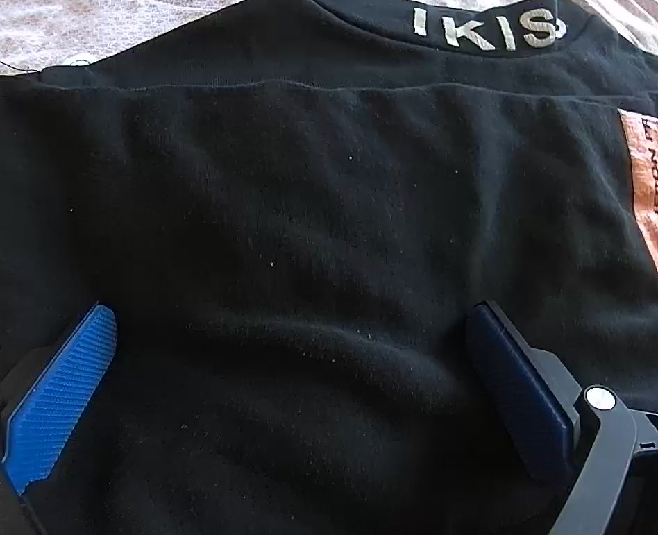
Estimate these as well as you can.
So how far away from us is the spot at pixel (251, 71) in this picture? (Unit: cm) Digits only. 13.2
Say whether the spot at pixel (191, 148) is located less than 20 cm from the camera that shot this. yes
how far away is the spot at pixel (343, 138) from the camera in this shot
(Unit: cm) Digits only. 11.1
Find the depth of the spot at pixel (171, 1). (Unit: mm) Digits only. 158
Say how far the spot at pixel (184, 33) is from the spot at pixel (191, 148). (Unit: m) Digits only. 0.065
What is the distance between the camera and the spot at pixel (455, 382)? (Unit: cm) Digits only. 9.6
